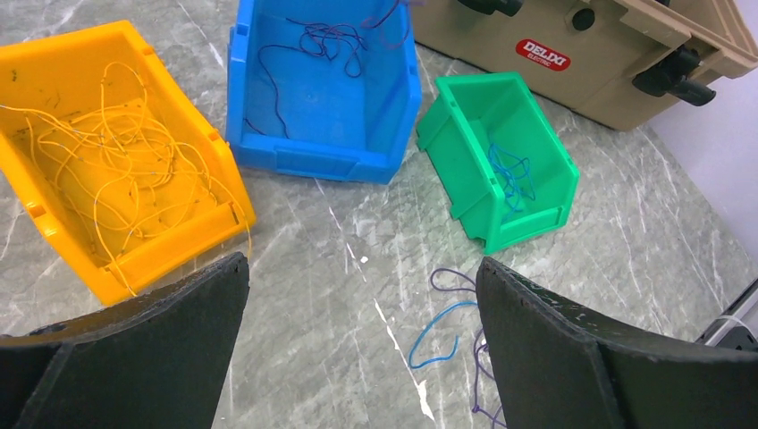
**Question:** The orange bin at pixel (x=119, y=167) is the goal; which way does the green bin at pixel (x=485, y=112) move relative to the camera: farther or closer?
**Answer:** closer

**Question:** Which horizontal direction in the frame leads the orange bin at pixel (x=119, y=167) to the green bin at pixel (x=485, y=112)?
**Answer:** right

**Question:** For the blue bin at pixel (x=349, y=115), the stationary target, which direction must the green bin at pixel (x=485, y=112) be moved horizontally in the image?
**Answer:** left

